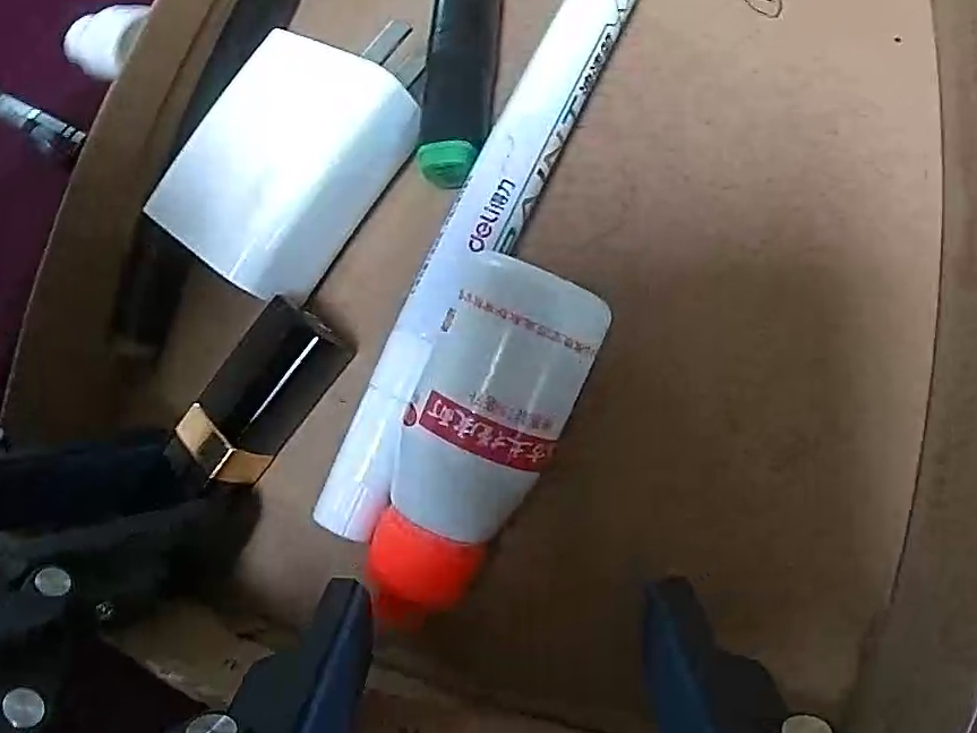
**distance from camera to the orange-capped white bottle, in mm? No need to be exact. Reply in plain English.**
Roughly 114 millimetres from the viewpoint.

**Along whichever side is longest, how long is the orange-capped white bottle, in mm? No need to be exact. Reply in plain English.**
Approximately 67 millimetres.

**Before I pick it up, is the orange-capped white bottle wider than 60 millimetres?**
No.

